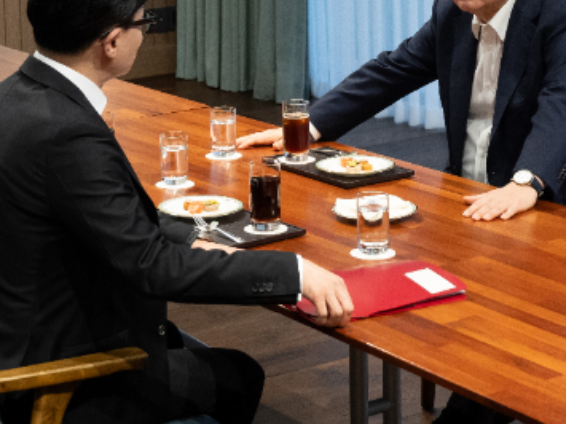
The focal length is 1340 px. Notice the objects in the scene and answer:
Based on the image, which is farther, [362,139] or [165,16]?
[165,16]

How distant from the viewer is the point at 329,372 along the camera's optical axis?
159 inches

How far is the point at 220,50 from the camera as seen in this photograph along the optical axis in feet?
26.2

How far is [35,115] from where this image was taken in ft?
7.59

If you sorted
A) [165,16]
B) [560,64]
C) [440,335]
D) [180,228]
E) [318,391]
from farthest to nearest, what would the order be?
1. [165,16]
2. [318,391]
3. [560,64]
4. [180,228]
5. [440,335]

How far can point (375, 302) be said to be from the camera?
239 cm

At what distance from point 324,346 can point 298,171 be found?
111 centimetres

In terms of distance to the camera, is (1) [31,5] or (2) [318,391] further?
(2) [318,391]

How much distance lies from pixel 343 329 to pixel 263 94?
5.44 metres

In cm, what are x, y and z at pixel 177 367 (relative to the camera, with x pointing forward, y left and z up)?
(257, 20, -30)

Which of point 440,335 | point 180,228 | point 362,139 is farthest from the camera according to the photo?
point 362,139

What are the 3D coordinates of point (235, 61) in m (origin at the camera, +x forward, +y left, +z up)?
(7.83, 0.28, 0.88)

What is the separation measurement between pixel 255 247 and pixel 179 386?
345mm

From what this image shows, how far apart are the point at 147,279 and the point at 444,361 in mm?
522

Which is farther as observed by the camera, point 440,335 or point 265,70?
point 265,70

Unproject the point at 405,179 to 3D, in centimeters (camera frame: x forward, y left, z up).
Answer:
(324, -29, 8)

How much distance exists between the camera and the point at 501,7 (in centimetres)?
339

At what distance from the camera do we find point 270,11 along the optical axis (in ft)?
25.1

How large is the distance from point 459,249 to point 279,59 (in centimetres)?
495

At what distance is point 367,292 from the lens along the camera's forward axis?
2.43 meters

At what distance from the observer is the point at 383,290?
2.44m

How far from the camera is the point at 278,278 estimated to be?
2.33 m

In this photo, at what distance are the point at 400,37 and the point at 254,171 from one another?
14.5 ft
